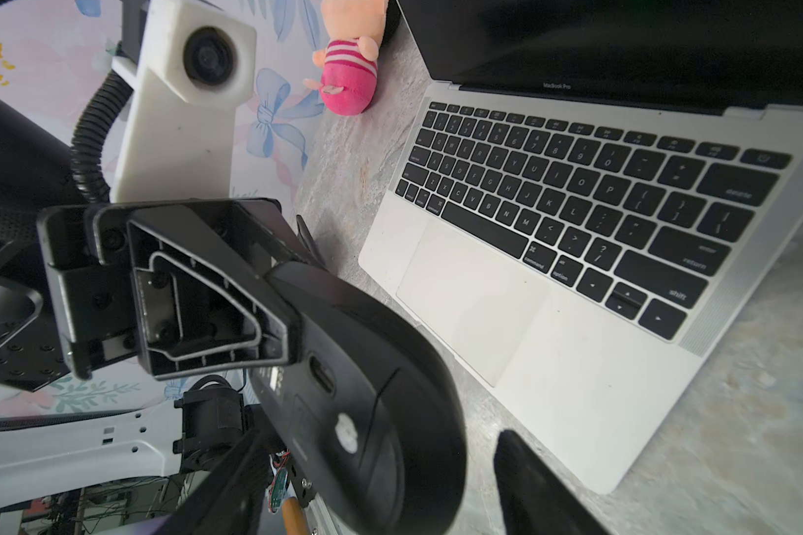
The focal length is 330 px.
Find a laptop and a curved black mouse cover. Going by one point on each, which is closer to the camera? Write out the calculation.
Laptop: at (632, 136), depth ~ 21.4 cm
Curved black mouse cover: at (361, 406), depth ~ 8.6 cm
Comparison: 8.6 < 21.4
Closer to the camera: curved black mouse cover
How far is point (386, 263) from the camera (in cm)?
38.8
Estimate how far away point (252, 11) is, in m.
0.55
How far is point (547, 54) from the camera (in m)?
0.24
